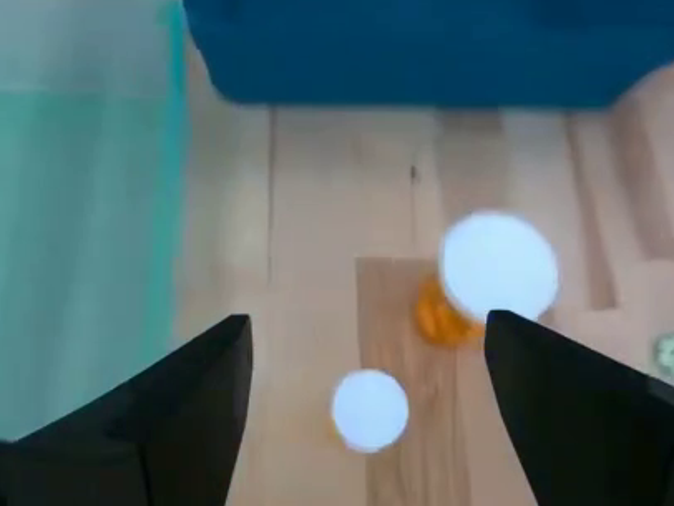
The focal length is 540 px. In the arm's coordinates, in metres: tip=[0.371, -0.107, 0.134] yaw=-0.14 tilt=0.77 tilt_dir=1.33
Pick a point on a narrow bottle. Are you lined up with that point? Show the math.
Narrow bottle: at (369, 408)
Going straight down, the gripper lands at: (309, 415)
Offset right in the picture ≈ 0.015 m
Offset up in the picture ≈ -0.005 m
Picture right, in the arm's axes = (cos(yaw), sin(yaw)) = (cos(-0.14), sin(-0.14)) = (0.990, -0.140)
Picture up, in the arm's axes = (-sin(yaw), cos(yaw)) = (0.140, 0.990)
Move = offset right × picture right + offset up × picture up = 0.015 × (0.990, -0.140) + (-0.005) × (0.140, 0.990) = (0.014, -0.007) m
Target = tip + move = (0.371, -0.107) + (0.014, -0.007) = (0.385, -0.114) m
Distance to move = √(0.014² + (-0.007)²) = 0.016 m
Lined up (within 0.02 m)? 0.016 < 0.02, so yes
